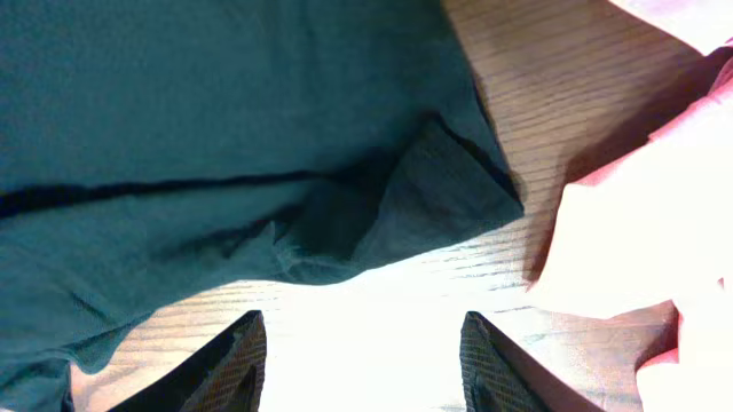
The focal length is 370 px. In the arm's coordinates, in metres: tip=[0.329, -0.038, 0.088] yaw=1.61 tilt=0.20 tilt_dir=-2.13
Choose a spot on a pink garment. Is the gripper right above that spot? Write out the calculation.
Pink garment: at (643, 247)
Where the gripper would land: (394, 220)
Gap right in the image ≈ 0.105 m
Gap up in the image ≈ -0.002 m
Image right, in the arm's axes = (cos(yaw), sin(yaw)) = (cos(1.61), sin(1.61)) = (-0.039, 0.999)
Image up, in the arm's axes = (-sin(yaw), cos(yaw)) = (-0.999, -0.039)
Move = gap right * image right + gap up * image up = 0.105 * (-0.039, 0.999) + (-0.002) * (-0.999, -0.039) = (-0.002, 0.105) m
Target = tip + move = (0.329, -0.038) + (-0.002, 0.105) = (0.327, 0.067) m
Length of the move = sqrt((-0.002)^2 + 0.105^2) = 0.105 m
Lined up (within 0.02 m)? 0.105 >= 0.02, so no
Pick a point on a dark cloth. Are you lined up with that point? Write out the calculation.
Dark cloth: at (247, 141)
Where the gripper would land: (394, 220)
Gap right in the image ≈ -0.078 m
Gap up in the image ≈ 0.034 m
Image right, in the arm's axes = (cos(yaw), sin(yaw)) = (cos(1.61), sin(1.61)) = (-0.039, 0.999)
Image up, in the arm's axes = (-sin(yaw), cos(yaw)) = (-0.999, -0.039)
Move = gap right * image right + gap up * image up = -0.078 * (-0.039, 0.999) + 0.034 * (-0.999, -0.039) = (-0.031, -0.079) m
Target = tip + move = (0.329, -0.038) + (-0.031, -0.079) = (0.298, -0.117) m
Length of the move = sqrt((-0.031)^2 + (-0.079)^2) = 0.085 m
Lined up (within 0.02 m)? 0.085 >= 0.02, so no
